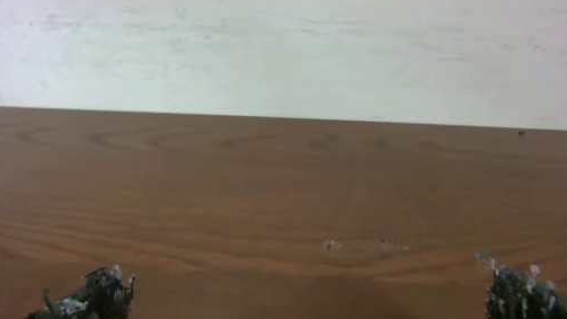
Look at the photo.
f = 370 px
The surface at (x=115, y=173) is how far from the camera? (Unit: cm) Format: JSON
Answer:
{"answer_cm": 46.7}
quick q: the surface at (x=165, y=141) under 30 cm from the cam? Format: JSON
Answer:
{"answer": false}
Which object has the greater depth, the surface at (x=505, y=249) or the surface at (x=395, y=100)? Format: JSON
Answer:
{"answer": "surface at (x=395, y=100)"}
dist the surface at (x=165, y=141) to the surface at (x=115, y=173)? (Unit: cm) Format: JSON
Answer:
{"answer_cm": 9.5}
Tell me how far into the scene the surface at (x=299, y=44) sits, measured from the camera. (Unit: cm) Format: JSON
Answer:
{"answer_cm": 56.2}
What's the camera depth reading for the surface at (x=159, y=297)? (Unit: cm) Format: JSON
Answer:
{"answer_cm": 29.8}
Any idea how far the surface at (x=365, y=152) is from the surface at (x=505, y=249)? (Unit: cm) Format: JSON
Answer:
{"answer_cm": 22.2}
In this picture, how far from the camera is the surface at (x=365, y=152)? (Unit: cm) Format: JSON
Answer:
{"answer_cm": 51.5}
